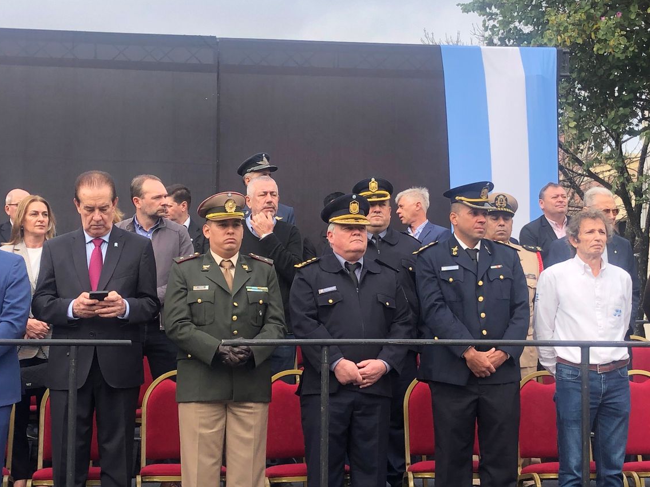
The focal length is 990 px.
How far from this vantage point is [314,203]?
8782mm

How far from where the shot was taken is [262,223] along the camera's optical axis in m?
6.02

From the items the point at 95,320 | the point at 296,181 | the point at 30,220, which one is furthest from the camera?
the point at 296,181

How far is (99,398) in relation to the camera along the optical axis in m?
4.83

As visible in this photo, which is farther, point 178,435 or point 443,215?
point 443,215

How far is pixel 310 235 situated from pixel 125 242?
377 centimetres

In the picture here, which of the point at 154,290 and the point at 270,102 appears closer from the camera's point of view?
the point at 154,290

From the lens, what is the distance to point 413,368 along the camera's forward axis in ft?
19.4

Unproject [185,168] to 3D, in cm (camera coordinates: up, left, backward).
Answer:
(65, 121, -859)

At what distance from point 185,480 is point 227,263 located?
1.11 m

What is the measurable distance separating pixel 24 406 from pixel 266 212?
182 centimetres

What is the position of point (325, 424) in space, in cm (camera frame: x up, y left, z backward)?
(-79, 0, -429)

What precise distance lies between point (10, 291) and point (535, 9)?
54.0ft

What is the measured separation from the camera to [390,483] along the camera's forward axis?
5.82 meters

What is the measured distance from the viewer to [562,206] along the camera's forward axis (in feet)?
24.1

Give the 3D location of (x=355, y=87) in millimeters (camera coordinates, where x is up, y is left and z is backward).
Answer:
(1382, -266, -8849)

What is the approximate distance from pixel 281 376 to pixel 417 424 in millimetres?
806

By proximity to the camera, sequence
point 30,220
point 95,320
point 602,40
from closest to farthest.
point 95,320 < point 30,220 < point 602,40

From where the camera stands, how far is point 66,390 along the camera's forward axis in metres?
4.78

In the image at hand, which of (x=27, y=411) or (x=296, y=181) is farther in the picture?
(x=296, y=181)

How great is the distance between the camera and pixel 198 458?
4784mm

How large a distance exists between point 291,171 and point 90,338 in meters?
4.10

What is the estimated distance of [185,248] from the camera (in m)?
6.21
